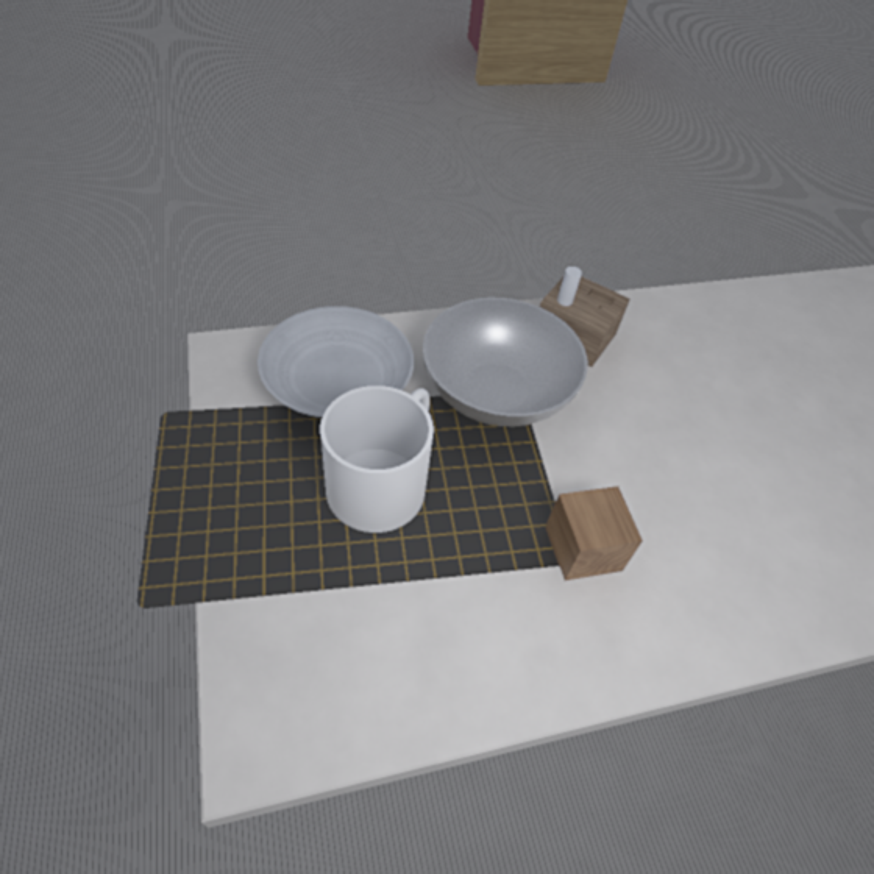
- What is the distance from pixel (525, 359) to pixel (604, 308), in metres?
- About 0.108 m.
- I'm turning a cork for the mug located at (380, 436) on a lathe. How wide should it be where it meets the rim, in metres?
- About 0.090 m.
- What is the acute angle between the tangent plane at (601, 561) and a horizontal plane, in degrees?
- About 90°.
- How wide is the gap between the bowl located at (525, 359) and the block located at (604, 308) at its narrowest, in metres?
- About 0.013 m.
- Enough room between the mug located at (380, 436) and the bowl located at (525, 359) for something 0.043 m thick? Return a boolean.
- False
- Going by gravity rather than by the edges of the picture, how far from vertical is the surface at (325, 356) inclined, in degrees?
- About 89°.
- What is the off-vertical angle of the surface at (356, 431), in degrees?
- About 0°.
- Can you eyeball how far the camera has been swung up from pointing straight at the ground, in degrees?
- About 38°.
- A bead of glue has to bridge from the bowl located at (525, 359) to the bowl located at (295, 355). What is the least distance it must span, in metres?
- About 0.015 m.
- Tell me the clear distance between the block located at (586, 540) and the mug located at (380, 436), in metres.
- About 0.120 m.
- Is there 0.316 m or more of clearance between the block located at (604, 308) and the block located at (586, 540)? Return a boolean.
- False
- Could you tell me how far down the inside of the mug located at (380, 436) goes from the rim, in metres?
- About 0.091 m.
